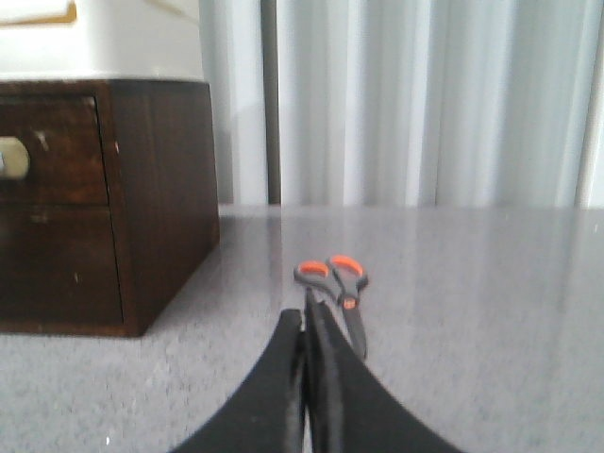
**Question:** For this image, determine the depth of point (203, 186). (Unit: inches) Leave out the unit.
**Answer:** 22.1

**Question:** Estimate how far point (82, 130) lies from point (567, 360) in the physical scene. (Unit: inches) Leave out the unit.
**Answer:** 16.2

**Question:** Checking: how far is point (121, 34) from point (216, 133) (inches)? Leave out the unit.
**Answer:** 17.9

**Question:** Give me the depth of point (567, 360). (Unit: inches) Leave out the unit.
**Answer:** 14.3

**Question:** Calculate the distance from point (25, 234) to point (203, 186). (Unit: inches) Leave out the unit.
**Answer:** 8.5

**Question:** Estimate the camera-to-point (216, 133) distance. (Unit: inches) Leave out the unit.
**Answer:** 31.9

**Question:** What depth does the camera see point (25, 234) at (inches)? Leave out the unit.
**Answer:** 15.1

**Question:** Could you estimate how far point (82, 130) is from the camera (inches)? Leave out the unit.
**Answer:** 13.8

